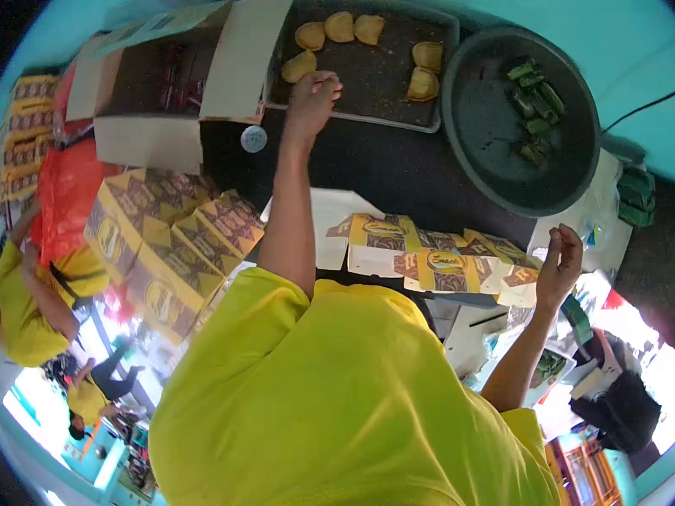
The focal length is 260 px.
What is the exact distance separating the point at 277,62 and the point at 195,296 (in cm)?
48.0

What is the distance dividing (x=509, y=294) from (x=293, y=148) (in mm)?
591

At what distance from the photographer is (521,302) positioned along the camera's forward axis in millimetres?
567

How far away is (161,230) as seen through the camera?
321 millimetres

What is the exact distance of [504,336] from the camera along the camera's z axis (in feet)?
2.095

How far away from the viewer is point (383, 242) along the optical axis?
1.329 ft

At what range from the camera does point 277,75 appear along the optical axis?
1.443 feet

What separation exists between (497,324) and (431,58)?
77.9 cm

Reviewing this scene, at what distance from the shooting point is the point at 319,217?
2.358 ft

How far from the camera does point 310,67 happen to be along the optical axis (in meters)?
0.437

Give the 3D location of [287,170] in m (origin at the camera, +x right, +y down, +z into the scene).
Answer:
(-0.064, -0.105, 0.315)

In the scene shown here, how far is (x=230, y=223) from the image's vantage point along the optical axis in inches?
17.84

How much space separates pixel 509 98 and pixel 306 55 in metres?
0.453

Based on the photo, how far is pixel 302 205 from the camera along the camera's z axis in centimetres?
33.6

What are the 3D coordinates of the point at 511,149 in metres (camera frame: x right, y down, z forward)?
(0.388, -0.239, 0.456)

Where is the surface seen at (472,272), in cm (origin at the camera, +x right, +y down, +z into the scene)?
(25.1, 3.6, 43.8)
